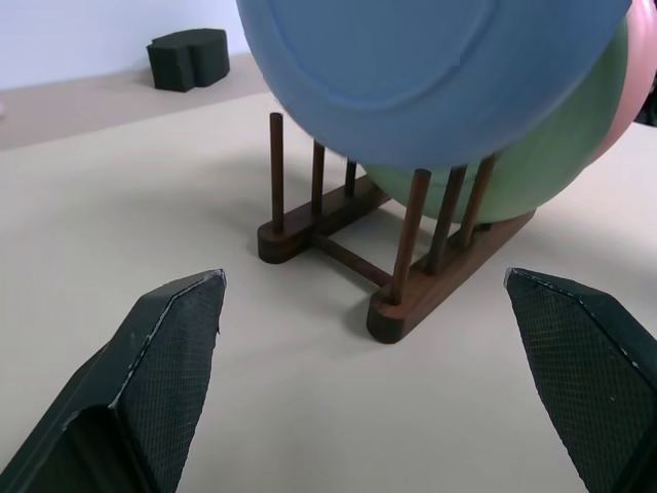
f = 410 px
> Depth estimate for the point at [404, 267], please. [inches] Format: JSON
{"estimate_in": 8.0}
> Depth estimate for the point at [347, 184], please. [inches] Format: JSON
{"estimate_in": 12.1}
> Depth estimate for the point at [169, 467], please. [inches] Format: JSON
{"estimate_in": 2.6}
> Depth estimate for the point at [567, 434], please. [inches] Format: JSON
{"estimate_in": 3.0}
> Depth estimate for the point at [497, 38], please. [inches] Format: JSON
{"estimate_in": 5.3}
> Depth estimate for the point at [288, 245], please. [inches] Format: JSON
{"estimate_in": 10.4}
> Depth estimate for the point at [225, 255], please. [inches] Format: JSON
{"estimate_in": 10.5}
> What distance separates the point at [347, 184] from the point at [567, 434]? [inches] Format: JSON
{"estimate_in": 9.7}
